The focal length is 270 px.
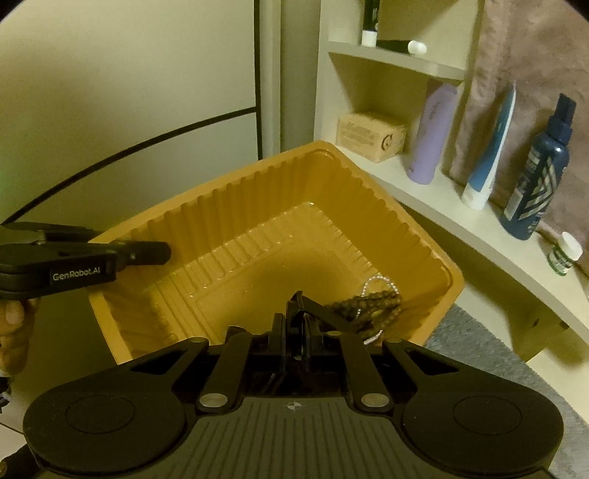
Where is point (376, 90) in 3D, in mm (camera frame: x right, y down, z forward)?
(112, -211, 297)

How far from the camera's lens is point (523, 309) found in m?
0.25

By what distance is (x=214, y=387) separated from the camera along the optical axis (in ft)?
0.20

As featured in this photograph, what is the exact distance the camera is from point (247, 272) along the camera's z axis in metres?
0.28

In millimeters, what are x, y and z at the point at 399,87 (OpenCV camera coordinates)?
(137, -208, 277)

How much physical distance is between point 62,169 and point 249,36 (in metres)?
0.32

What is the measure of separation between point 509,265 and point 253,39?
1.400ft

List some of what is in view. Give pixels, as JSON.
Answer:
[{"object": "beaded bracelets", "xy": [372, 306]}]

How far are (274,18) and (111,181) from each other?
333 millimetres

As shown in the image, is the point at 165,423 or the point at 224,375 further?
the point at 224,375

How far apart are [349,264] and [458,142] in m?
0.19

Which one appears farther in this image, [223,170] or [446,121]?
[223,170]

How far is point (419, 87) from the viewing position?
0.26 meters

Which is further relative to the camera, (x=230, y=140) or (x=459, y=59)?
(x=230, y=140)

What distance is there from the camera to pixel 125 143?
30.7cm

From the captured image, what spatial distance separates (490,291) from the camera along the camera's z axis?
284 millimetres

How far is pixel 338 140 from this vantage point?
308 mm

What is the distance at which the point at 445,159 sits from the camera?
27.1 centimetres
